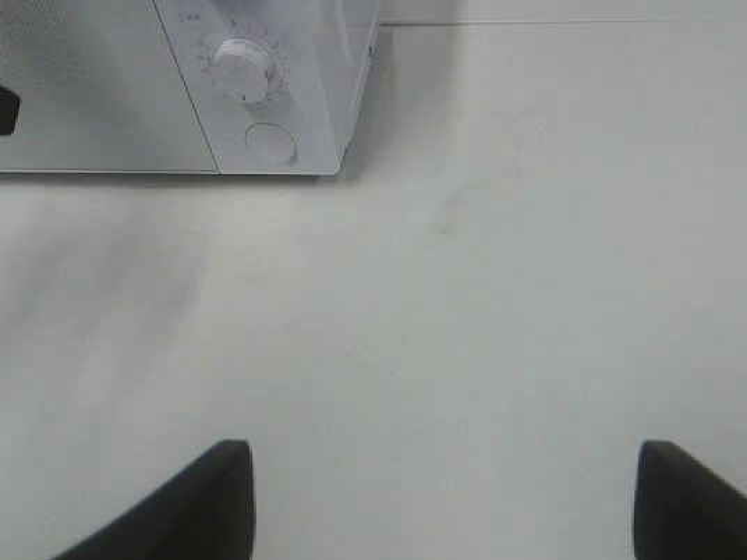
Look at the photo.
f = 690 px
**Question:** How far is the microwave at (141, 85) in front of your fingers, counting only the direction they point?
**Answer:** 398 millimetres forward.

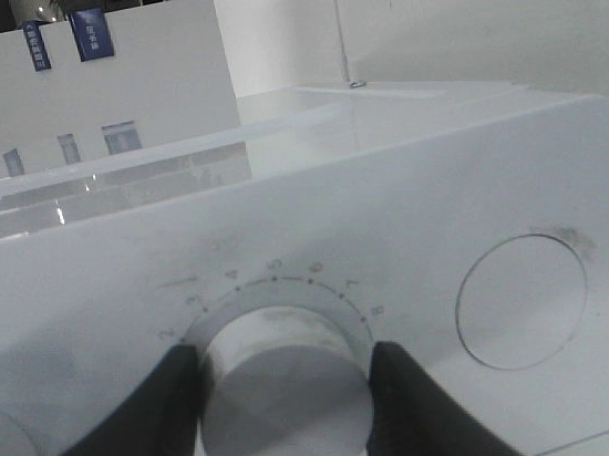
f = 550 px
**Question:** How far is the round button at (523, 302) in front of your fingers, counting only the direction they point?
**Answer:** 21 millimetres forward.

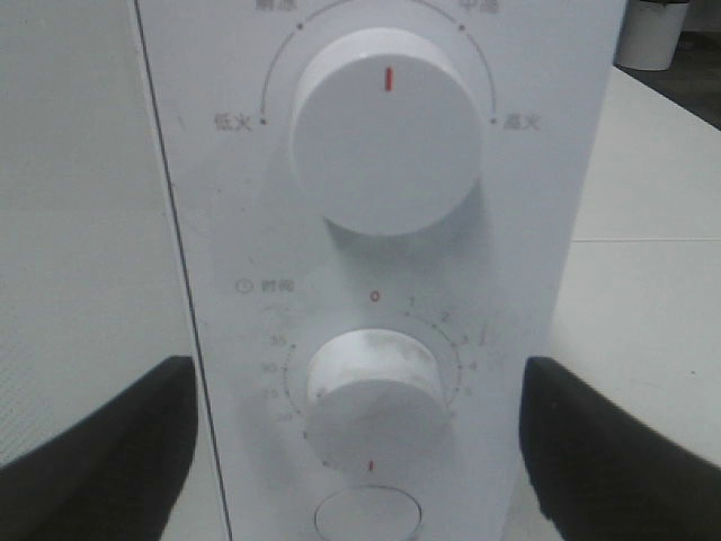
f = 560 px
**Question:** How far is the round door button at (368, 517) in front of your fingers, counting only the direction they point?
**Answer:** 43 millimetres forward.

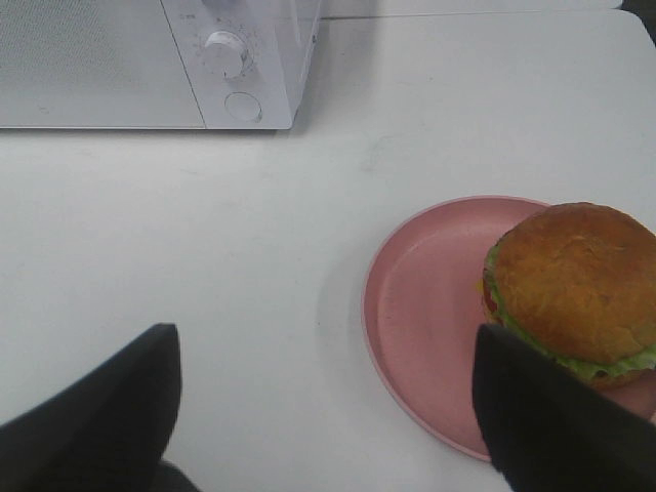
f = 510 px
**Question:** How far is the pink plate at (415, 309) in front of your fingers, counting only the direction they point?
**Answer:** 243 millimetres forward.

